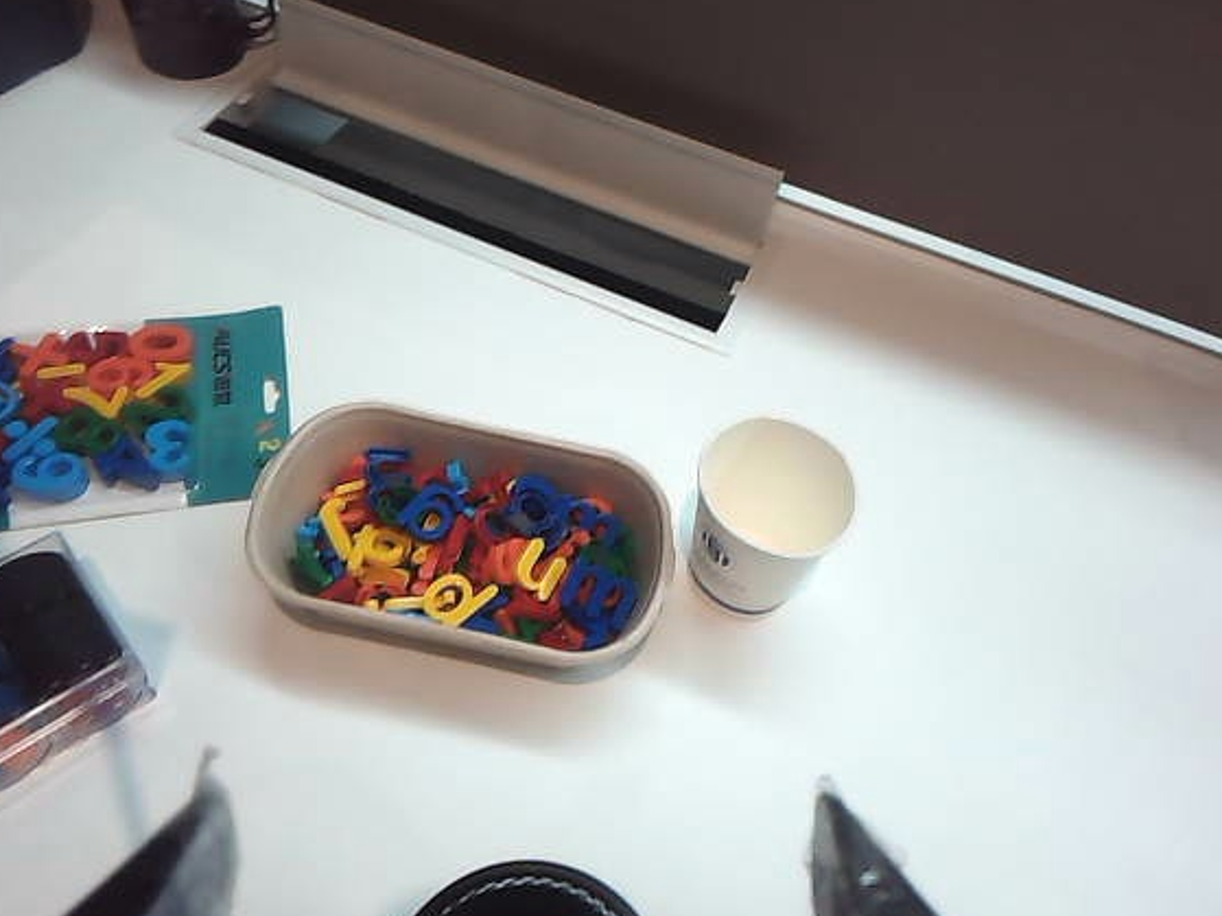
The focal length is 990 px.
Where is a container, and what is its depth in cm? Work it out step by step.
Location: (287, 490)
Opposite edges: (255, 494), (667, 583)
Apparent span = sqrt((667 - 255)^2 + (583 - 494)^2) = 422 px
Actual span: about 19.0 cm
Depth = focal length * actual span / apparent span = 990 * 19.0 / 422 = 44.6 cm
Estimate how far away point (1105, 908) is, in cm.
42.9
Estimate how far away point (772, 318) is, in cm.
62.2
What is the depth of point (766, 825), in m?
0.435
